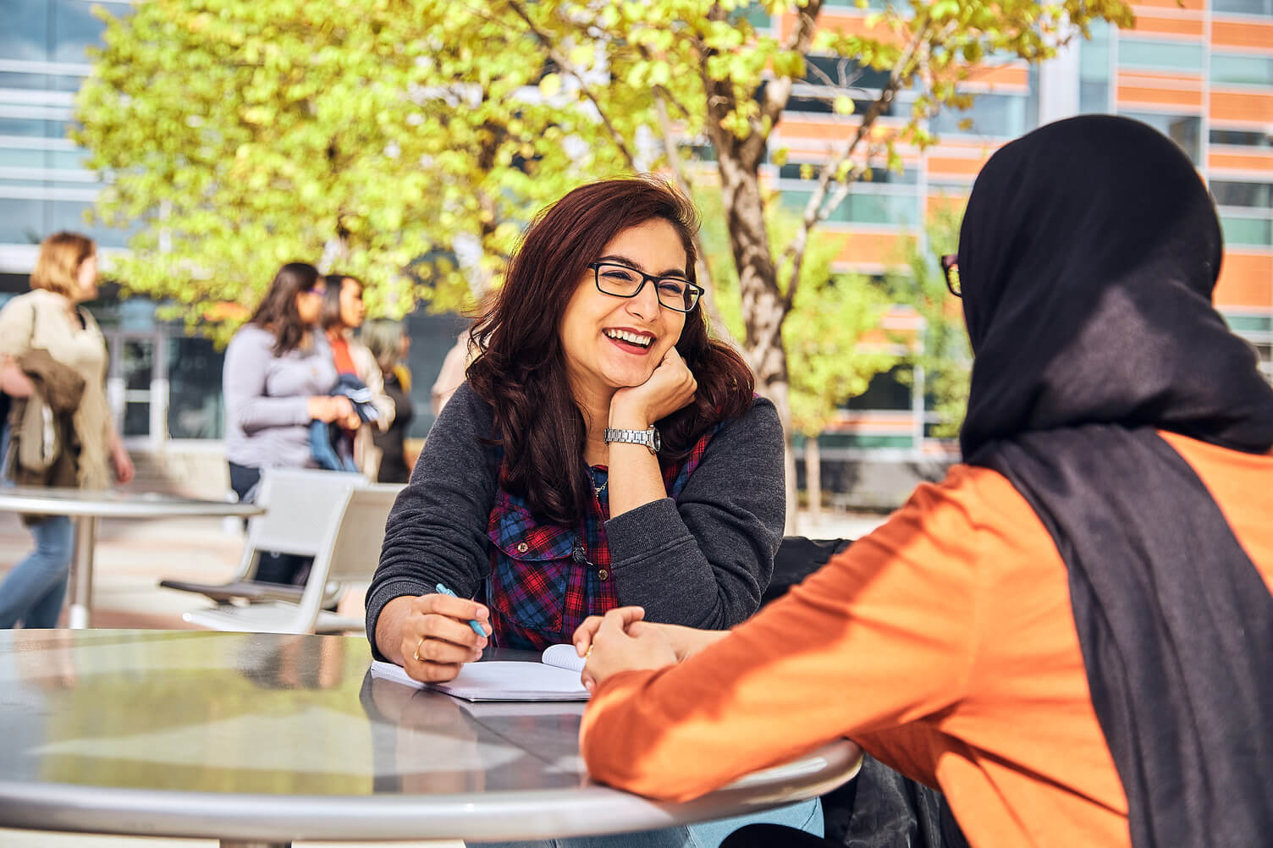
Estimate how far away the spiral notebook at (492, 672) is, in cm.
172.0
